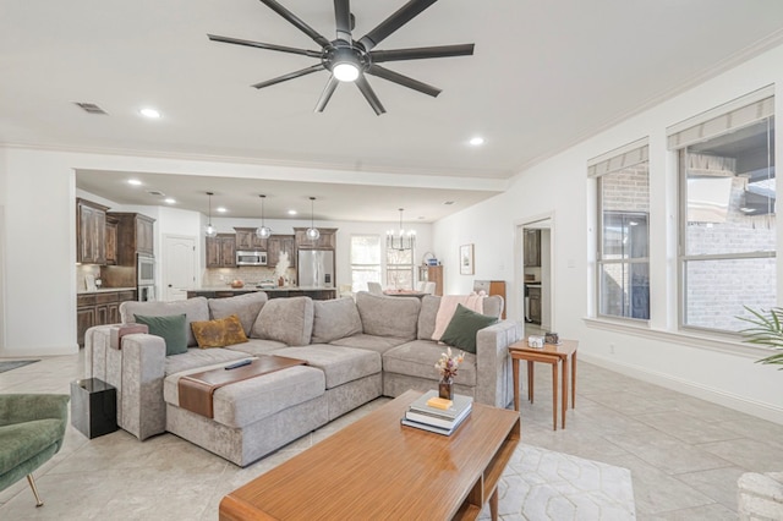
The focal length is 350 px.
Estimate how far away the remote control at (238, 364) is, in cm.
257.0
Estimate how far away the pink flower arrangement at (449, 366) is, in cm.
183.0
